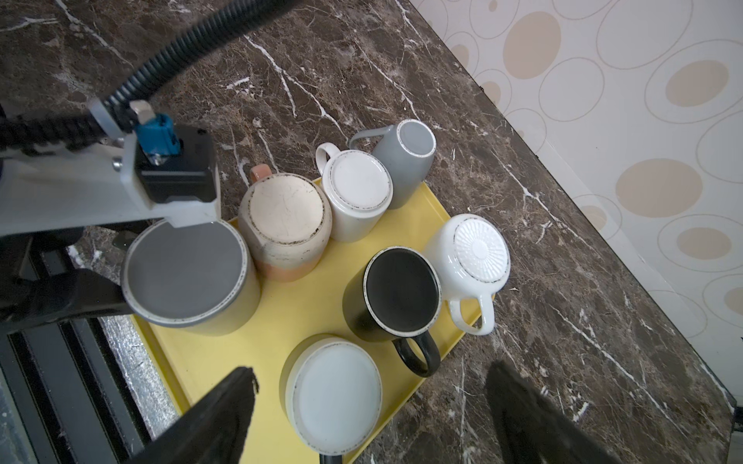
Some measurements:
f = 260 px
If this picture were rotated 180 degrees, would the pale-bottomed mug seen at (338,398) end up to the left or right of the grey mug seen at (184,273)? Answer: left
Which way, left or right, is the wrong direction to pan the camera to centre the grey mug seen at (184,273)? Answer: right
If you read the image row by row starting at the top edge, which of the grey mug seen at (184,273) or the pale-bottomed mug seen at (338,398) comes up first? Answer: the grey mug
